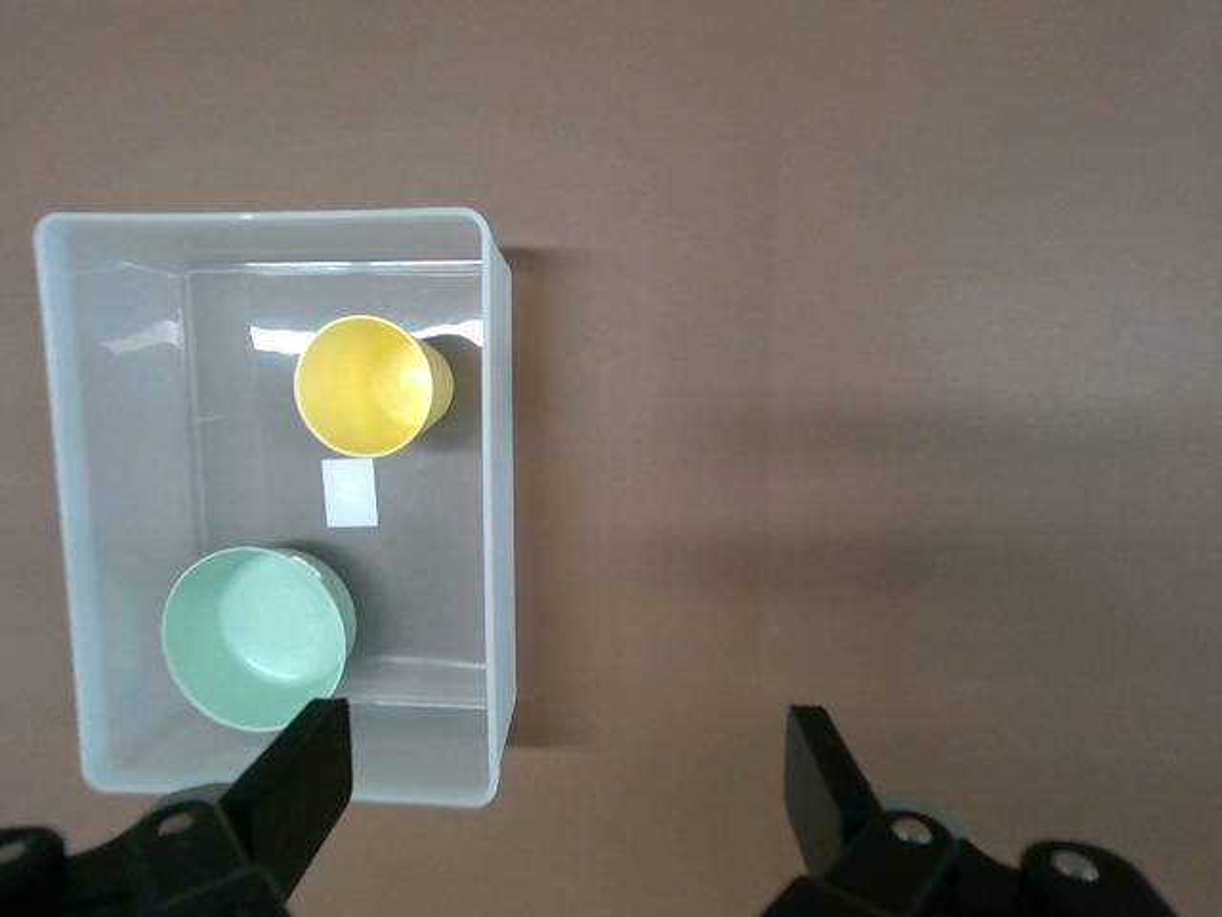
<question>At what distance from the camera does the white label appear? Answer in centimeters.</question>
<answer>49.5cm</answer>
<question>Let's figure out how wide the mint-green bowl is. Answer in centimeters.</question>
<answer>12.5cm</answer>
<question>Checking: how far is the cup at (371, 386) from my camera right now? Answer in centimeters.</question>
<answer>47.8cm</answer>
